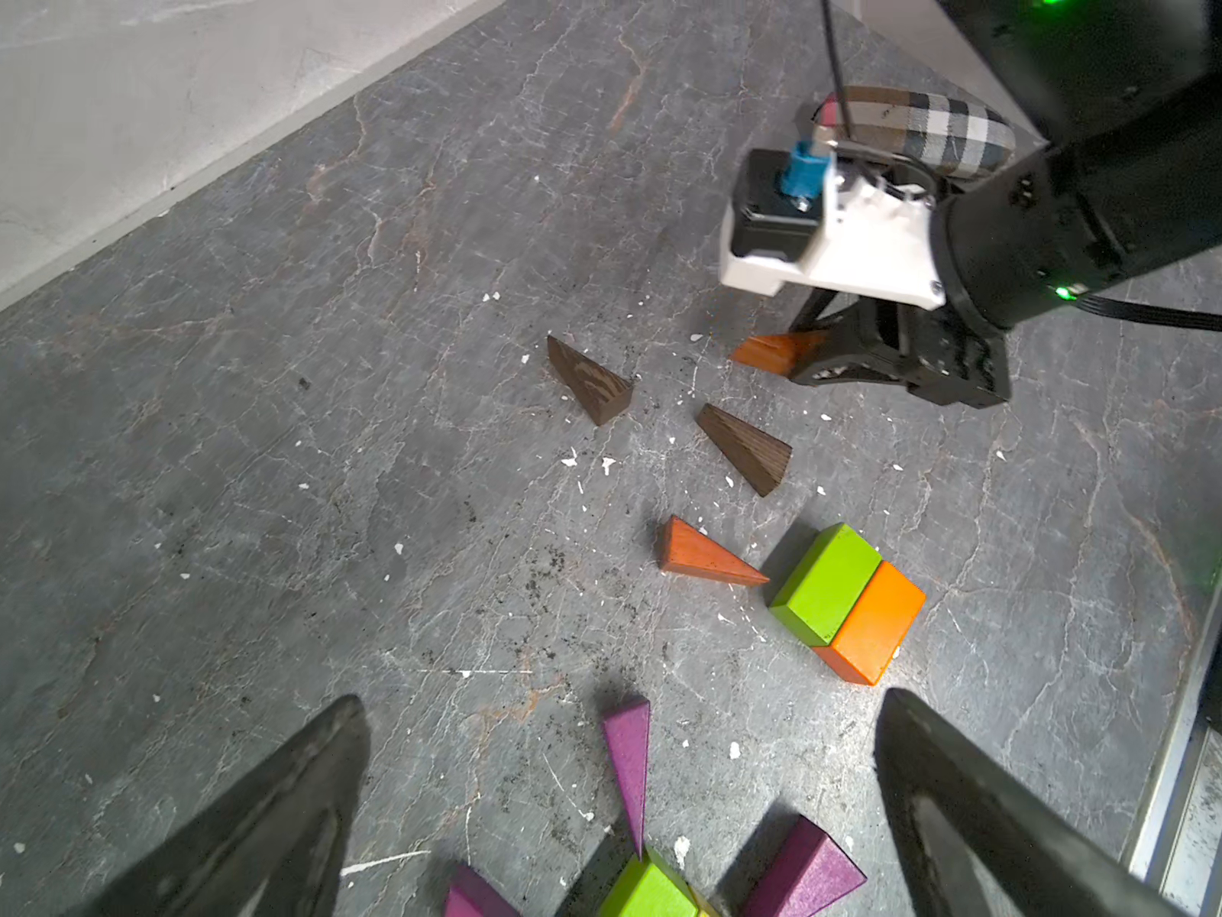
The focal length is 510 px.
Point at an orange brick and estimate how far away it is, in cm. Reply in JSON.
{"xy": [886, 609], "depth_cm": 28.4}
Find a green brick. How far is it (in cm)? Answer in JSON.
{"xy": [819, 594], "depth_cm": 28.4}
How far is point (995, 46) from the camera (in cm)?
14.6
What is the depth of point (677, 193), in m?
0.41
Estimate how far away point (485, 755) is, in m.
0.27
